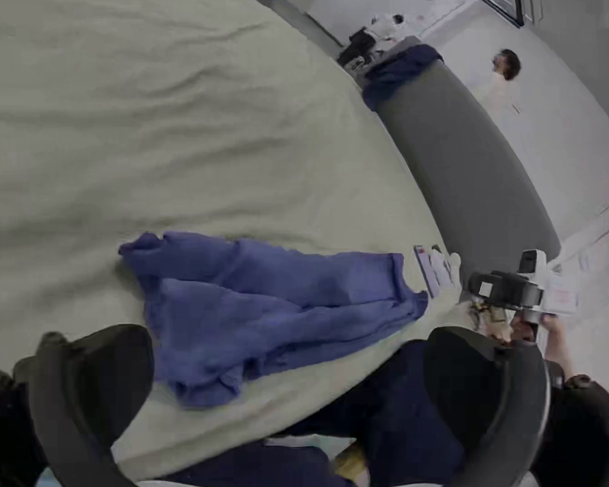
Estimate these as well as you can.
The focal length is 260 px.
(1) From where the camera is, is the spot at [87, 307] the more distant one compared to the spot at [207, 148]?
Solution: nope
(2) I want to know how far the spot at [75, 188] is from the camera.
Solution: about 5.8in
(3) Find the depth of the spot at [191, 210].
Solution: about 8.9in
